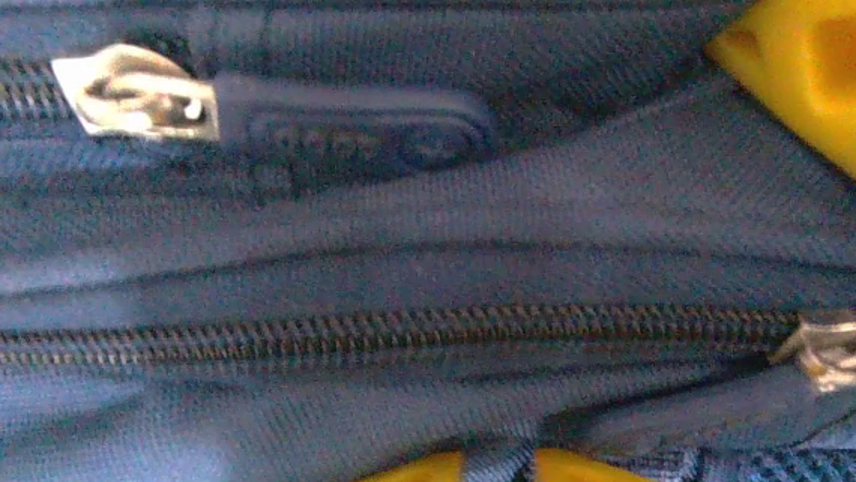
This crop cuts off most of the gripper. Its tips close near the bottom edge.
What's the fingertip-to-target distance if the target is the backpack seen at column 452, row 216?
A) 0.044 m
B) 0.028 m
A

